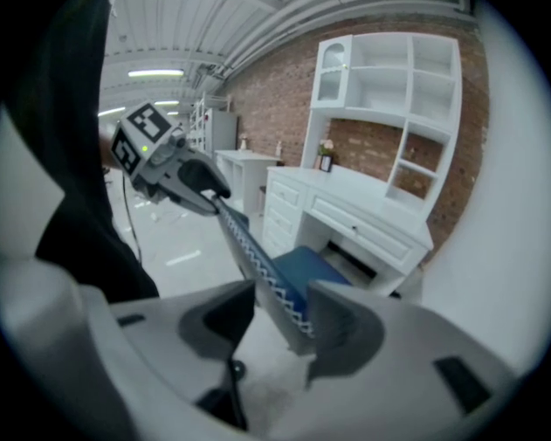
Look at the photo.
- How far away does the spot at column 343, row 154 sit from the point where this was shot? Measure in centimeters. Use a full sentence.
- The camera sees the spot at column 343, row 154 at a depth of 105.0 cm.
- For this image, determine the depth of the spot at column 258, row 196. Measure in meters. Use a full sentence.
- In camera coordinates, the spot at column 258, row 196 has a depth of 1.713 m.
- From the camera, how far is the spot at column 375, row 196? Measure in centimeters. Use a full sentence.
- Relative to the camera, the spot at column 375, row 196 sits at a depth of 65.0 cm.
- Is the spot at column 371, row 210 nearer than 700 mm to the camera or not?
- Yes
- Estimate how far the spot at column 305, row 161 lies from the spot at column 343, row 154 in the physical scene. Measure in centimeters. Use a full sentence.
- The actual distance between the spot at column 343, row 154 and the spot at column 305, row 161 is close to 37.8 cm.
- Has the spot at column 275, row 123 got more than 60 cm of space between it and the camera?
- Yes
